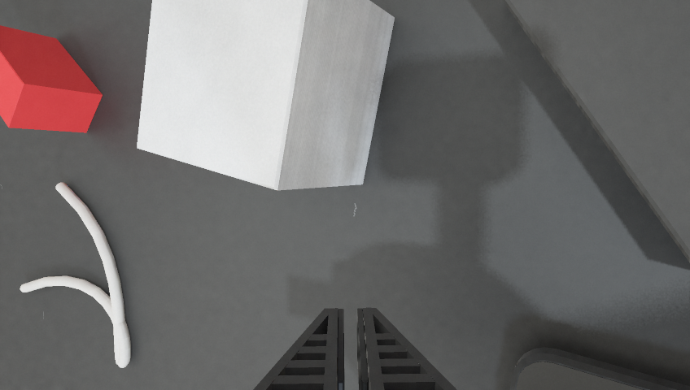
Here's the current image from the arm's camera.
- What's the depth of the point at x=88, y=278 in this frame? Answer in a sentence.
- It's about 266 millimetres away.
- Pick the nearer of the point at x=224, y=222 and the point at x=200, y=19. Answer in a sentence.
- The nearer one is the point at x=200, y=19.
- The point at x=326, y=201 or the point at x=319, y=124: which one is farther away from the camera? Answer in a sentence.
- The farther one is the point at x=326, y=201.
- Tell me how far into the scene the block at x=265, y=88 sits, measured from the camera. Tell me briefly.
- About 125 millimetres.
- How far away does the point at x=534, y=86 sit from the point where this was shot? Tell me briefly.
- 139 millimetres from the camera.
